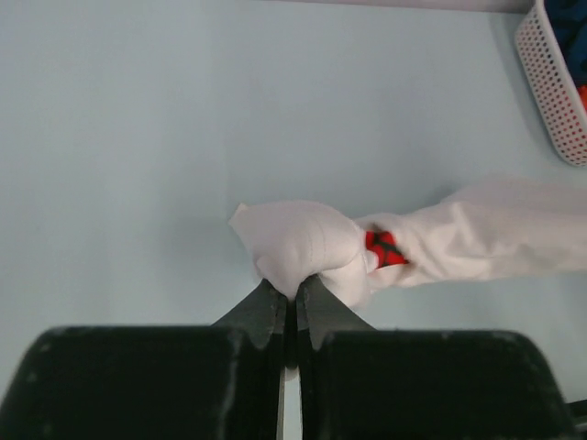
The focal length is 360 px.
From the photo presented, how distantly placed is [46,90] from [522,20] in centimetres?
85.2

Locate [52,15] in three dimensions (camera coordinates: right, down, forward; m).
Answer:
(-0.351, -0.300, 0.533)

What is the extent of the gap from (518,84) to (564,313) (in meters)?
0.413

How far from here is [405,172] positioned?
56.8cm

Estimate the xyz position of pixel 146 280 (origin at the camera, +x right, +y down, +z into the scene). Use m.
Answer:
(-0.188, 0.080, 0.464)

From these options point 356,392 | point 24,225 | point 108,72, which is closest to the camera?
point 356,392

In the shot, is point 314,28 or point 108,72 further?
point 314,28

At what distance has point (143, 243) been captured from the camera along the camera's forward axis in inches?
18.67

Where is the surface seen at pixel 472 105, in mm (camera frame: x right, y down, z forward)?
(320, -198, 627)

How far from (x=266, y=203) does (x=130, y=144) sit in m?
0.206

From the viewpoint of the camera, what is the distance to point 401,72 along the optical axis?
617 millimetres

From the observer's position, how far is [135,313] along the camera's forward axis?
45.3 centimetres

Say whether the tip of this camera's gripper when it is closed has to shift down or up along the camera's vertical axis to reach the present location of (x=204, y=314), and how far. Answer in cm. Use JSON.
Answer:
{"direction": "down", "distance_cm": 10.8}

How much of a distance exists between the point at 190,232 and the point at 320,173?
0.207 m

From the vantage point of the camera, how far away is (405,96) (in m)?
0.605

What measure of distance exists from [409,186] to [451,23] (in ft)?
1.155

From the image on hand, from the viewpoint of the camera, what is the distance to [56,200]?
47.0cm

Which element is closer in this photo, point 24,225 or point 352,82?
point 24,225

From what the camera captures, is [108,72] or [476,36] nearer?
[108,72]

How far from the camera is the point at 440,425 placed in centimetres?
2.9

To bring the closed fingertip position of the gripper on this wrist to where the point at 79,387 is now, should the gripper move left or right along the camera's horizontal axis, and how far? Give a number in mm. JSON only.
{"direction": "left", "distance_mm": 17}

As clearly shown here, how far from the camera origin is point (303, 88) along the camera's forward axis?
0.574 metres

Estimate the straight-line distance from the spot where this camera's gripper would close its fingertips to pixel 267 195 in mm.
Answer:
374

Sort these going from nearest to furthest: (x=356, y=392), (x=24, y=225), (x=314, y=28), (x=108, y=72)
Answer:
(x=356, y=392)
(x=24, y=225)
(x=108, y=72)
(x=314, y=28)

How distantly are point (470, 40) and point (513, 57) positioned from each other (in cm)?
9.0

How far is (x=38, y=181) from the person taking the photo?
0.472 m

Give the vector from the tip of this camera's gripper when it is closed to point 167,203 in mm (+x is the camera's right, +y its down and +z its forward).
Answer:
(-168, -38, 343)
